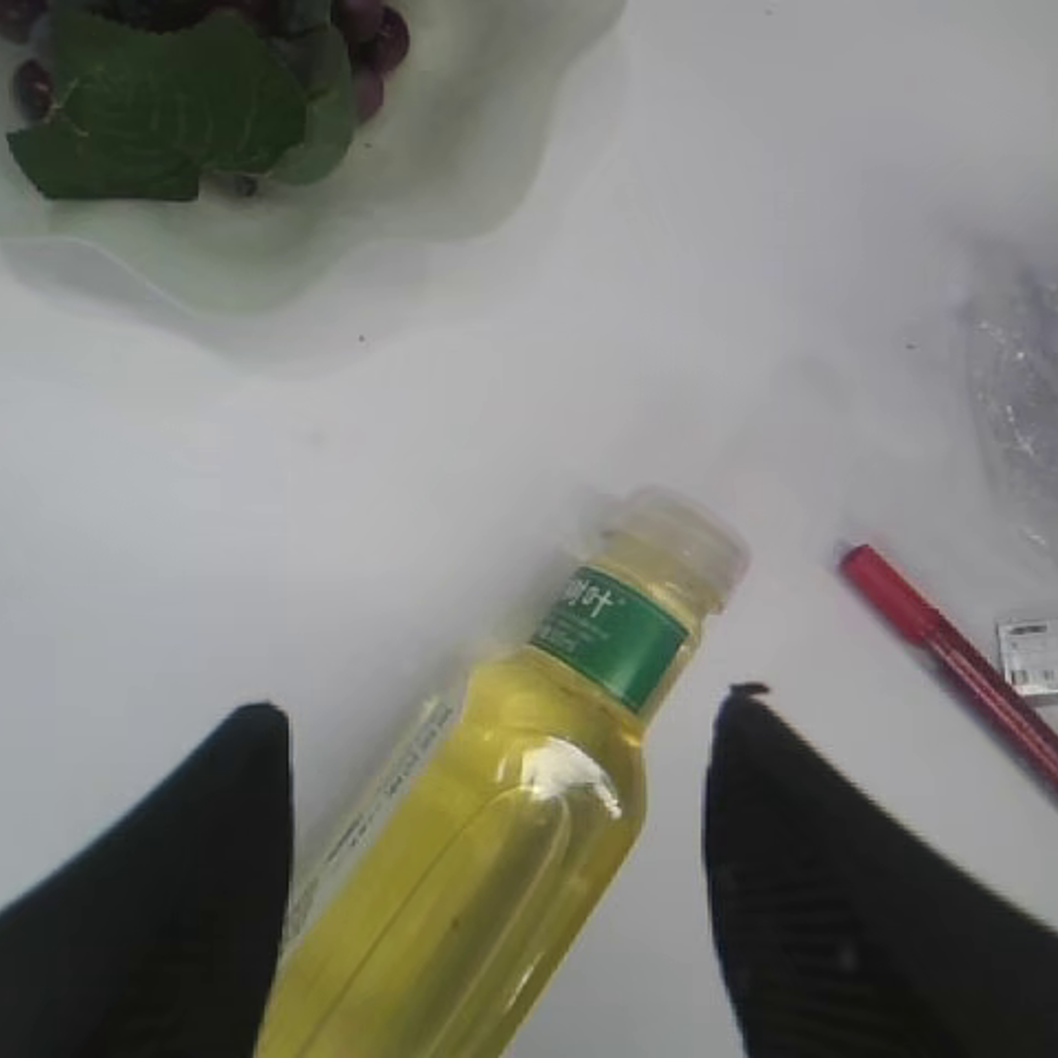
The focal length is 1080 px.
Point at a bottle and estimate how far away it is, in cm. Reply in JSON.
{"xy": [452, 891], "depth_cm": 27.6}
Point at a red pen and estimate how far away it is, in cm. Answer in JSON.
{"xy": [865, 567], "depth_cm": 34.9}
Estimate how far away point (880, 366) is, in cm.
36.7
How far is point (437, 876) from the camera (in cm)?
27.6
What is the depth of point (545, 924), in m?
0.28
